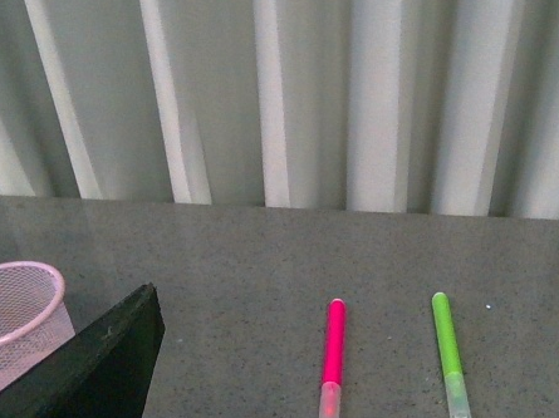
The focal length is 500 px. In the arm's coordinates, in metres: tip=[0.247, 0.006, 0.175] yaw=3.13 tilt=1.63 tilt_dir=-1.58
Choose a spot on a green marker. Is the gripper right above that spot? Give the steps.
Green marker: pixel (446, 337)
Where the gripper would land: below the picture
Error right in the picture ≈ 0.096 m
Error up in the picture ≈ 0.252 m
Picture right, in the arm's axes = (cos(yaw), sin(yaw)) = (cos(3.13), sin(3.13)) = (-1.000, 0.012)
Picture up, in the arm's axes = (-sin(yaw), cos(yaw)) = (-0.012, -1.000)
Move = error right · picture right + error up · picture up = 0.096 · (-1.000, 0.012) + 0.252 · (-0.012, -1.000) = (-0.099, -0.251) m
New position = tip + move = (0.247, 0.006) + (-0.099, -0.251) = (0.148, -0.245) m
Distance to move = √((-0.099)² + (-0.251)²) = 0.270 m
Lined up (within 0.02 m)? 0.270 ≥ 0.02, so no
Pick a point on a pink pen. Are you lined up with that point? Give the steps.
Pink pen: pixel (334, 337)
Where the gripper would land: below the picture
Error right in the picture ≈ -0.001 m
Error up in the picture ≈ 0.253 m
Picture right, in the arm's axes = (cos(yaw), sin(yaw)) = (cos(3.13), sin(3.13)) = (-1.000, 0.012)
Picture up, in the arm's axes = (-sin(yaw), cos(yaw)) = (-0.012, -1.000)
Move = error right · picture right + error up · picture up = -0.001 · (-1.000, 0.012) + 0.253 · (-0.012, -1.000) = (-0.002, -0.253) m
New position = tip + move = (0.247, 0.006) + (-0.002, -0.253) = (0.245, -0.247) m
Distance to move = √((-0.002)² + (-0.253)²) = 0.253 m
Lined up (within 0.02 m)? 0.253 ≥ 0.02, so no
